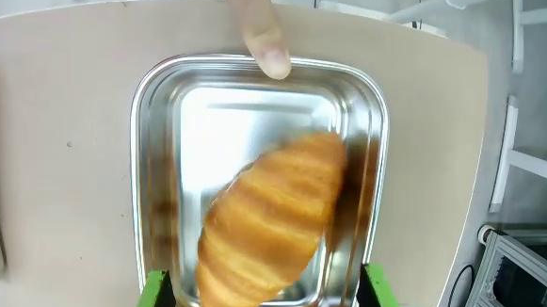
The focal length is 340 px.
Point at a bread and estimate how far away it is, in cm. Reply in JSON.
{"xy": [267, 221], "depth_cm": 17.0}
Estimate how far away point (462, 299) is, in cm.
127.4
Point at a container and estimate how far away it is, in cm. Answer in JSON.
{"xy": [208, 111], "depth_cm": 20.9}
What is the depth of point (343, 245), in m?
0.203
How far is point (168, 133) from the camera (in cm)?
19.9
